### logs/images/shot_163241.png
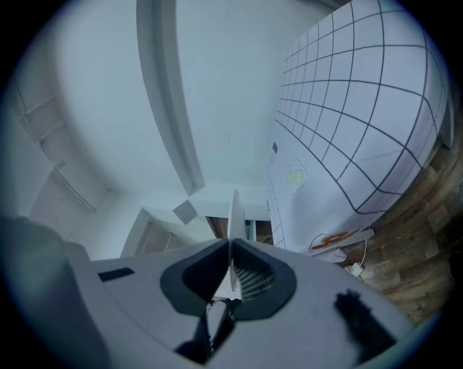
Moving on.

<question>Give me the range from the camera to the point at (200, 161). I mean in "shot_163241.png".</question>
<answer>About 36.6 inches</answer>
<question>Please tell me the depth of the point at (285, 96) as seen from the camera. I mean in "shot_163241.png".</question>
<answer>About 16.2 inches</answer>
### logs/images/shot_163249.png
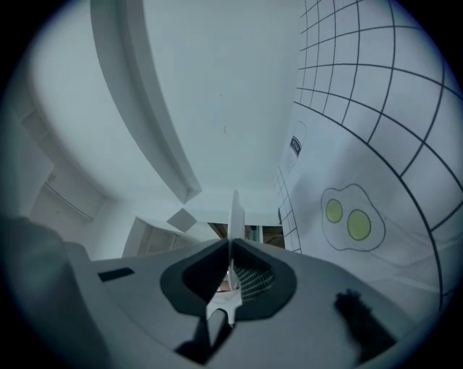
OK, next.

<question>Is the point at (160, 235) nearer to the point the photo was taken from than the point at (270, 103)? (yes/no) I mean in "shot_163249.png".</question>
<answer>No</answer>
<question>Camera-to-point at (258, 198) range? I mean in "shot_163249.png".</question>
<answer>About 36.7 inches</answer>
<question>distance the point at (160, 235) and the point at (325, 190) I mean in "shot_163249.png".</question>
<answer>About 127.8 inches</answer>
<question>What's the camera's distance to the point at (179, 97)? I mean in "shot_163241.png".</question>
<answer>About 21.7 inches</answer>
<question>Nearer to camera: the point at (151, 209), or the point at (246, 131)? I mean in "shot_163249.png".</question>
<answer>The point at (246, 131)</answer>
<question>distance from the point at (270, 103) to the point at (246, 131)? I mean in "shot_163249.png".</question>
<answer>About 6.9 inches</answer>
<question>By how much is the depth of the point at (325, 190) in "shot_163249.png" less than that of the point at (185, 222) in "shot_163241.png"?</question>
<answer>41.5 inches</answer>
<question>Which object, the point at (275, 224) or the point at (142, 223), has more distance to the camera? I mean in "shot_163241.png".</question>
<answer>The point at (142, 223)</answer>
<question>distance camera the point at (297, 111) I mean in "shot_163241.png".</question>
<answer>About 12.5 inches</answer>
